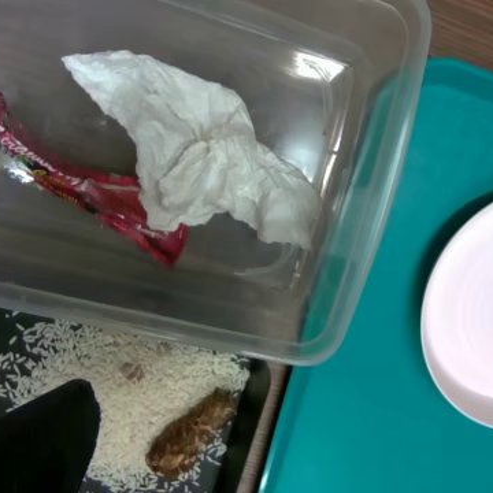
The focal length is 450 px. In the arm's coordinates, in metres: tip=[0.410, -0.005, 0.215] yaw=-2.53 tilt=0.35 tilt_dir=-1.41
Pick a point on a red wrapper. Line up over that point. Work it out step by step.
Red wrapper: pixel (106, 192)
Where the gripper would land: (260, 252)
Gap right in the image ≈ -0.090 m
Gap up in the image ≈ 0.041 m
Image right, in the arm's axes = (cos(yaw), sin(yaw)) = (cos(-2.53), sin(-2.53)) = (-0.819, -0.574)
Image up, in the arm's axes = (-sin(yaw), cos(yaw)) = (0.574, -0.819)
Move = gap right × image right + gap up × image up = -0.090 × (-0.819, -0.574) + 0.041 × (0.574, -0.819) = (0.097, 0.018) m
Goal = tip + move = (0.410, -0.005) + (0.097, 0.018) = (0.507, 0.013) m
Length of the move = √(0.097² + 0.018²) = 0.099 m
Lined up before moving (within 0.02 m)? 0.099 ≥ 0.02, so no
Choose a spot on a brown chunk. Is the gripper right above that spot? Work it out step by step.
Brown chunk: pixel (184, 437)
Where the gripper would land: (260, 252)
Gap right in the image ≈ -0.053 m
Gap up in the image ≈ -0.126 m
Image right, in the arm's axes = (cos(yaw), sin(yaw)) = (cos(-2.53), sin(-2.53)) = (-0.819, -0.574)
Image up, in the arm's axes = (-sin(yaw), cos(yaw)) = (0.574, -0.819)
Move = gap right × image right + gap up × image up = -0.053 × (-0.819, -0.574) + (-0.126) × (0.574, -0.819) = (-0.029, 0.134) m
Goal = tip + move = (0.410, -0.005) + (-0.029, 0.134) = (0.381, 0.129) m
Length of the move = √((-0.029)² + 0.134²) = 0.137 m
Lined up (within 0.02 m)? 0.137 ≥ 0.02, so no
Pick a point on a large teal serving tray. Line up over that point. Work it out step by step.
Large teal serving tray: pixel (373, 436)
Where the gripper would land: (260, 252)
Gap right in the image ≈ 0.087 m
Gap up in the image ≈ -0.146 m
Image right, in the arm's axes = (cos(yaw), sin(yaw)) = (cos(-2.53), sin(-2.53)) = (-0.819, -0.574)
Image up, in the arm's axes = (-sin(yaw), cos(yaw)) = (0.574, -0.819)
Move = gap right × image right + gap up × image up = 0.087 × (-0.819, -0.574) + (-0.146) × (0.574, -0.819) = (-0.155, 0.070) m
Goal = tip + move = (0.410, -0.005) + (-0.155, 0.070) = (0.255, 0.065) m
Length of the move = √((-0.155)² + 0.070²) = 0.170 m
Lined up before moving (within 0.02 m)? 0.170 ≥ 0.02, so no
